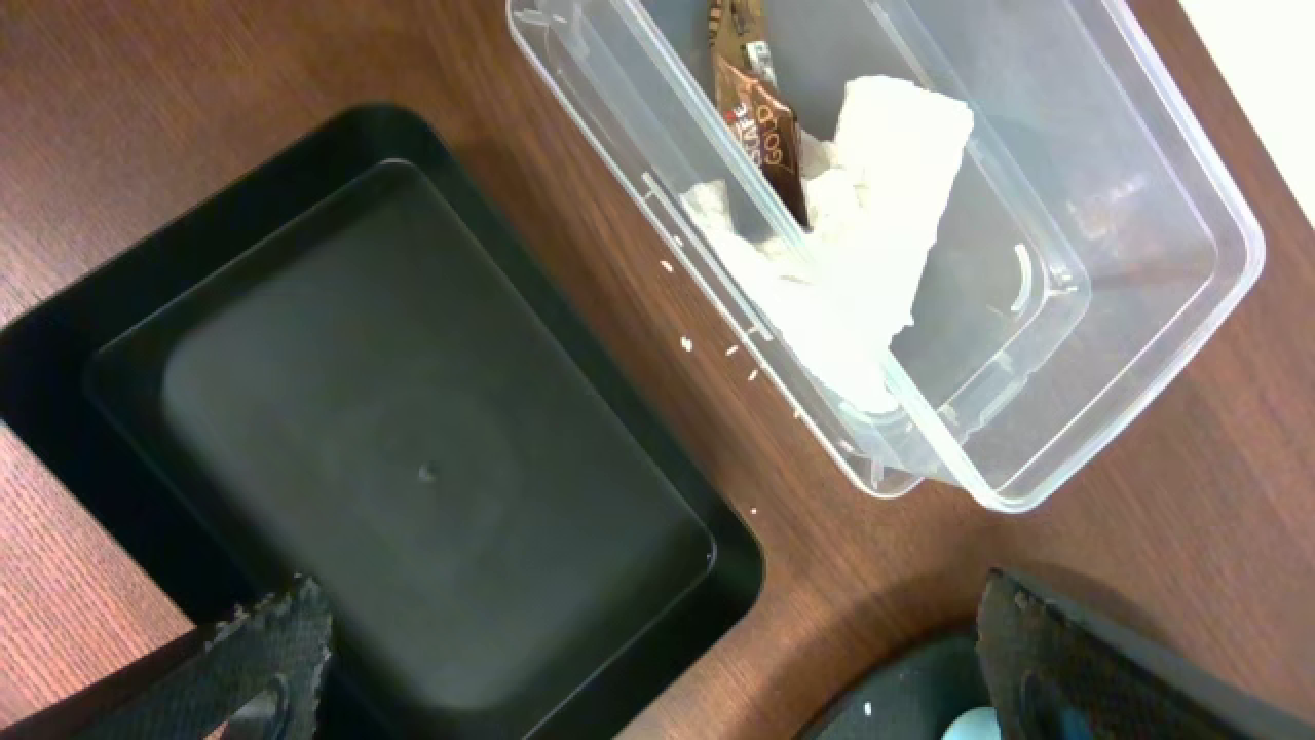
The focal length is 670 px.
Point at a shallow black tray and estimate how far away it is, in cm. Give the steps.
Location: (317, 393)
Edges: (198, 619), (577, 320)
Apparent size = sqrt((577 - 198)^2 + (619 - 320)^2) = 483 px
Real size: about 19.5 cm
Distance from the camera = focal length * real size / apparent size = 670 * 19.5 / 483 = 27.0 cm
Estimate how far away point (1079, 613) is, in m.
0.076
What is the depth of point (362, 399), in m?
0.302
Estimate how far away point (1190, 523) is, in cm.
40.8
